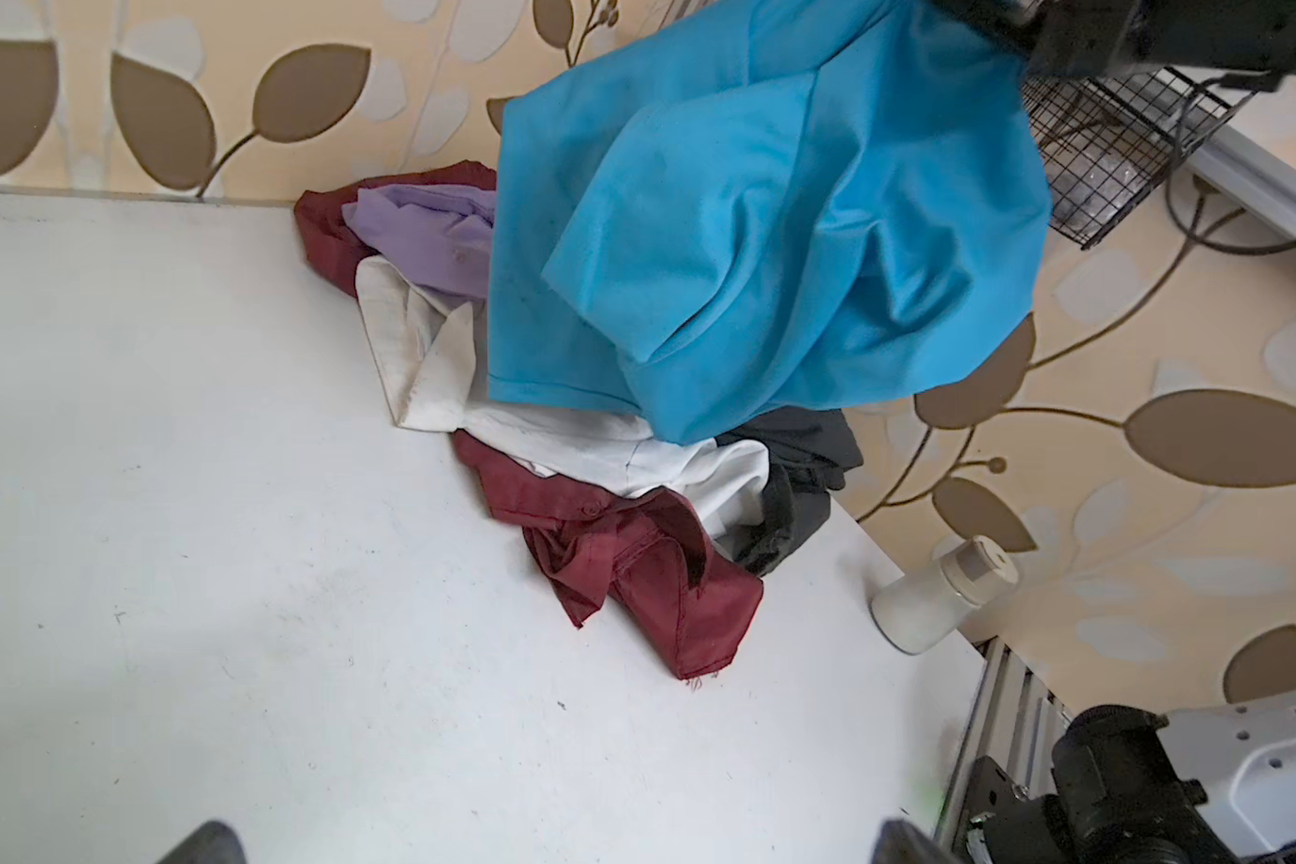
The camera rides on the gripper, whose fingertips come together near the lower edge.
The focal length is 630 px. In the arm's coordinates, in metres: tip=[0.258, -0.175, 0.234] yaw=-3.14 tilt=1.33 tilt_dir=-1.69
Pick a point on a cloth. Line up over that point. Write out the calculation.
Cloth: at (763, 227)
Going straight down, the gripper lands: below the image
Error right in the image ≈ 0.101 m
Error up in the image ≈ 0.281 m
Image right, in the arm's axes = (cos(yaw), sin(yaw)) = (cos(-3.14), sin(-3.14)) = (-1.000, -0.002)
Image up, in the arm's axes = (-sin(yaw), cos(yaw)) = (0.002, -1.000)
Move = error right · image right + error up · image up = 0.101 · (-1.000, -0.002) + 0.281 · (0.002, -1.000) = (-0.100, -0.281) m
New position = tip + move = (0.258, -0.175) + (-0.100, -0.281) = (0.158, -0.456) m
Length of the move = √((-0.100)² + (-0.281)²) = 0.298 m
Lined up to begin with (within 0.02 m)? 0.298 ≥ 0.02, so no
